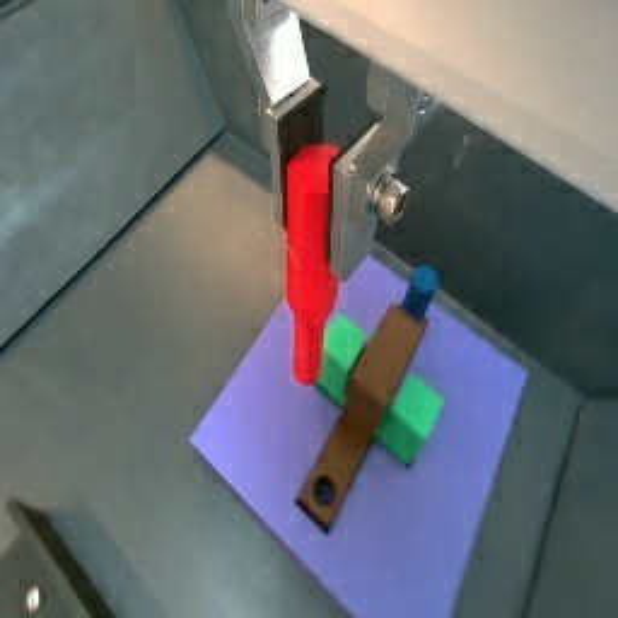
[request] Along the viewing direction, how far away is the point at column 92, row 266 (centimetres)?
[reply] 46.4 centimetres
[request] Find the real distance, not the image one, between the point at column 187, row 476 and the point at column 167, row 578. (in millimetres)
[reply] 67 millimetres
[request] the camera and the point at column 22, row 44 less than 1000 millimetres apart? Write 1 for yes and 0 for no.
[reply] 1
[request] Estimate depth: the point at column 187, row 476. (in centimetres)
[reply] 37.0 centimetres
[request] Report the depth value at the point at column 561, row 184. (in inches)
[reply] 13.2 inches
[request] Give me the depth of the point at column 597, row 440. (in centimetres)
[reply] 37.0 centimetres
